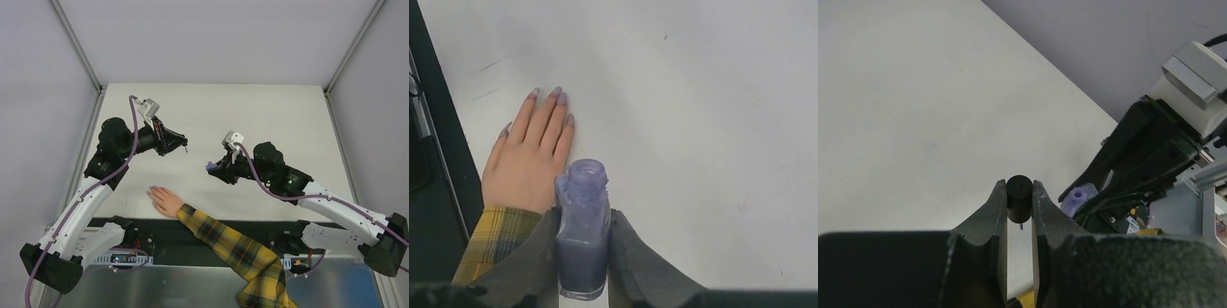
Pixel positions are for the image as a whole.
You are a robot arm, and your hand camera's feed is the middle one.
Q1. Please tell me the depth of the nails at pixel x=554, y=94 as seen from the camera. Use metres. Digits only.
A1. 0.443

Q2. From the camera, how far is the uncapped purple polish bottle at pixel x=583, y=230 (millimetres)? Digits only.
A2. 116

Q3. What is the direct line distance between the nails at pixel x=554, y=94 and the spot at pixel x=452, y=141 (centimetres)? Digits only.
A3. 13.8

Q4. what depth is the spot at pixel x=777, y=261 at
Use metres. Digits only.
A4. 0.346

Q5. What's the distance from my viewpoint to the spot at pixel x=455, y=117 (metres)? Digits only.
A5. 0.462

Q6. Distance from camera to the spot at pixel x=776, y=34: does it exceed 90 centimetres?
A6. no

